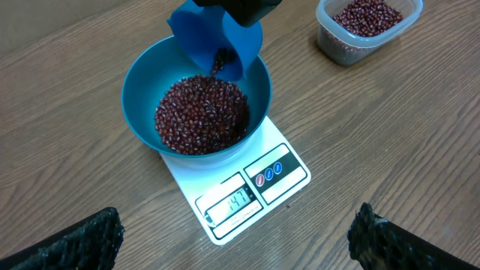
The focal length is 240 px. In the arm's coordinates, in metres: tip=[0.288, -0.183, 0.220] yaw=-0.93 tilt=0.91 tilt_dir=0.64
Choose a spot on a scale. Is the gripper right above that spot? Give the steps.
Scale: pixel (235, 187)
Going straight down, the gripper lands at: (237, 243)
Error right in the image ~ -0.003 m
Error up in the image ~ 0.065 m
Image right, in the arm's axes = (cos(yaw), sin(yaw)) = (cos(-0.93), sin(-0.93)) = (0.598, -0.802)
Image up, in the arm's axes = (-sin(yaw), cos(yaw)) = (0.802, 0.598)
Move = error right * image right + error up * image up = -0.003 * (0.598, -0.802) + 0.065 * (0.802, 0.598) = (0.050, 0.041) m
Goal = tip + move = (0.288, -0.183) + (0.050, 0.041) = (0.338, -0.142) m
Length of the move = sqrt(0.050**2 + 0.041**2) = 0.065 m
Lined up (within 0.02 m)? 0.065 >= 0.02, so no
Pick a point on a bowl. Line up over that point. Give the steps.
Bowl: pixel (163, 64)
Going straight down, the gripper lands at: (237, 243)
Error right in the image ~ -0.100 m
Error up in the image ~ 0.209 m
Image right, in the arm's axes = (cos(yaw), sin(yaw)) = (cos(-0.93), sin(-0.93)) = (0.598, -0.802)
Image up, in the arm's axes = (-sin(yaw), cos(yaw)) = (0.802, 0.598)
Move = error right * image right + error up * image up = -0.100 * (0.598, -0.802) + 0.209 * (0.802, 0.598) = (0.108, 0.205) m
Goal = tip + move = (0.288, -0.183) + (0.108, 0.205) = (0.396, 0.022) m
Length of the move = sqrt(0.108**2 + 0.205**2) = 0.232 m
Lined up already (within 0.02 m)? 0.232 >= 0.02, so no
